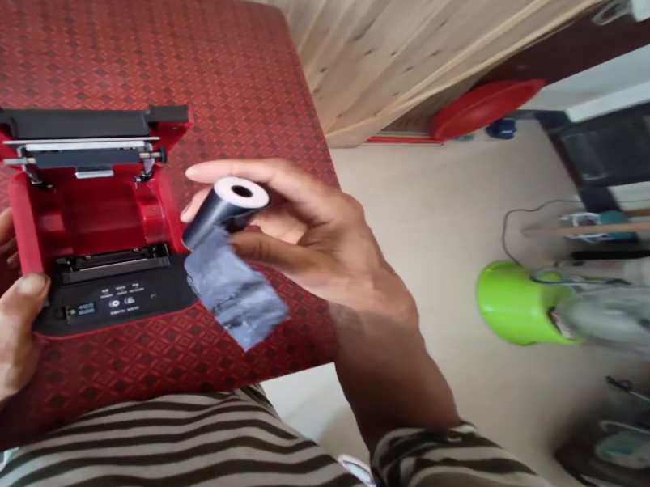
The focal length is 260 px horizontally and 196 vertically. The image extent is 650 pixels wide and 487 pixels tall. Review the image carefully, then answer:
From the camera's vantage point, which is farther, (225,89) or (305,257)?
(225,89)

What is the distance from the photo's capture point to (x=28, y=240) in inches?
4.24

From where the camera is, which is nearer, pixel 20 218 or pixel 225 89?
pixel 20 218

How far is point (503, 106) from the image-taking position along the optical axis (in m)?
2.059

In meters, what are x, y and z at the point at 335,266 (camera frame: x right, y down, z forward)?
(0.004, 0.015, 0.161)

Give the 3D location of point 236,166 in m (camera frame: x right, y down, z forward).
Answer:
(-0.039, -0.052, 0.127)

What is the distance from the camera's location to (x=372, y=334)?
237 mm

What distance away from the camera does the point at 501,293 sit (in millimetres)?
2290

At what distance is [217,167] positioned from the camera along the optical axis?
0.125m

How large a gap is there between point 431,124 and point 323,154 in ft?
5.810

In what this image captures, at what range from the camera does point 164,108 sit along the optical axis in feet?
0.374

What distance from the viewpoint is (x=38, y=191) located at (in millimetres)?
120

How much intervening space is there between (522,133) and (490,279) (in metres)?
1.556

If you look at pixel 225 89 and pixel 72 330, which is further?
pixel 225 89

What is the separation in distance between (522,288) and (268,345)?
223.6 cm

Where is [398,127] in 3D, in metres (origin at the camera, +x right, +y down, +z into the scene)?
(0.393, -0.897, 1.830)

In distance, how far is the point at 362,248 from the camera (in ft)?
0.545

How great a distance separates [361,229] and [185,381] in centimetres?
26.1

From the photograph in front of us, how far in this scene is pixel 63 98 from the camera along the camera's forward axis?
18.1 cm

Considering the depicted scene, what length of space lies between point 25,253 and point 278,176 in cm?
17.5

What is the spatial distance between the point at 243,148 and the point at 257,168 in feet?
0.801
